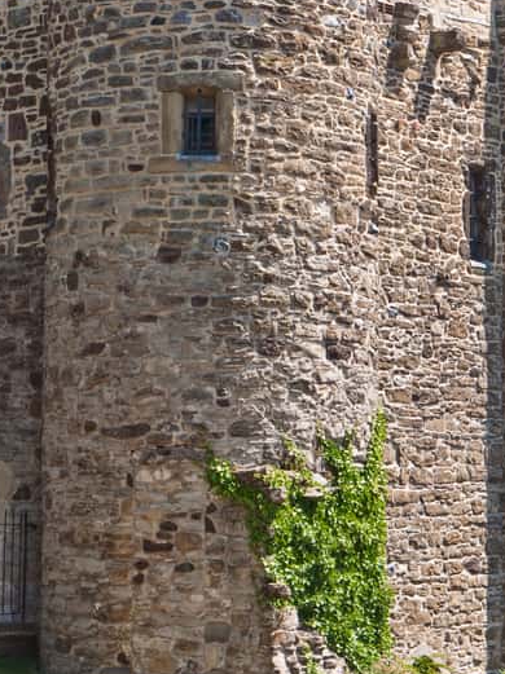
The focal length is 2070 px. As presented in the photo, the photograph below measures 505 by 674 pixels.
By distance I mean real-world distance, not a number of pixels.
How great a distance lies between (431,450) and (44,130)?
20.5ft

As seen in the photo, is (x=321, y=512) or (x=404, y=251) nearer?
(x=321, y=512)

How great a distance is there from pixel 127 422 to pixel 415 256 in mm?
5599

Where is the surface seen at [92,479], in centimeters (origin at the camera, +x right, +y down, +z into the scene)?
(-166, 148, 2161)

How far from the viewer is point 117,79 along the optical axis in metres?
22.0

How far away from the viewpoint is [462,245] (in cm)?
2638

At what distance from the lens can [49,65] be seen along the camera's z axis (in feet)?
75.3

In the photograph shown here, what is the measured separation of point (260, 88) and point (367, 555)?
5.07 meters

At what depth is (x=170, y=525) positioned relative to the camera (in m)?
21.1

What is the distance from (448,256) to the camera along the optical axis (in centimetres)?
2610

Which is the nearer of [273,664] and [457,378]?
[273,664]

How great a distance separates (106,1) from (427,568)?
8.15 metres

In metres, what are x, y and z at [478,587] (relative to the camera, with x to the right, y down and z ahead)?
(2.86, 3.17, 26.33)

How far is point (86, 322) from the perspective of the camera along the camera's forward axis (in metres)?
21.9

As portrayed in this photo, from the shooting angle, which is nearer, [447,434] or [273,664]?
[273,664]

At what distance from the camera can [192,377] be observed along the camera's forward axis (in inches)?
836

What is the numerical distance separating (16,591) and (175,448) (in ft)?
11.4

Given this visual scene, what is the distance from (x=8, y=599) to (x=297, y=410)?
14.5 feet

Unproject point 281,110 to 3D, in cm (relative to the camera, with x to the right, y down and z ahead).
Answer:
(31, -238, 2172)

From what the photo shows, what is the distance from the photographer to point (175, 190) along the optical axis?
21.5 metres

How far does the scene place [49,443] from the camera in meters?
22.3
